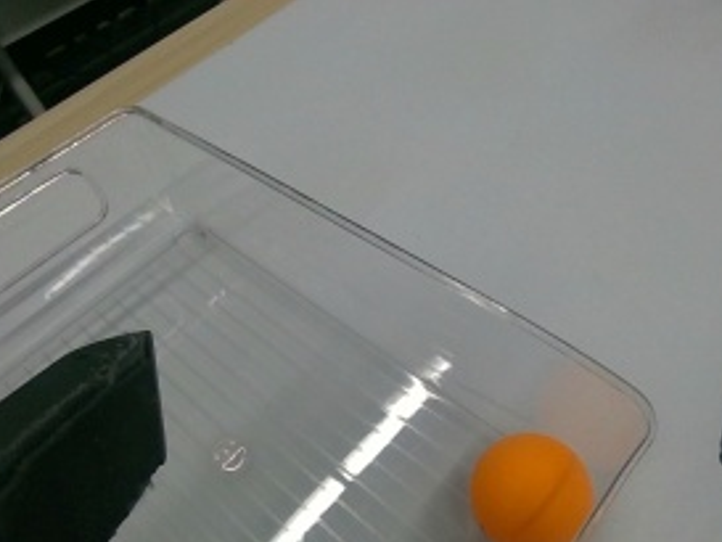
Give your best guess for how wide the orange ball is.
about 3.7 cm
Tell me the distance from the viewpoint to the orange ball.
about 18.0 cm
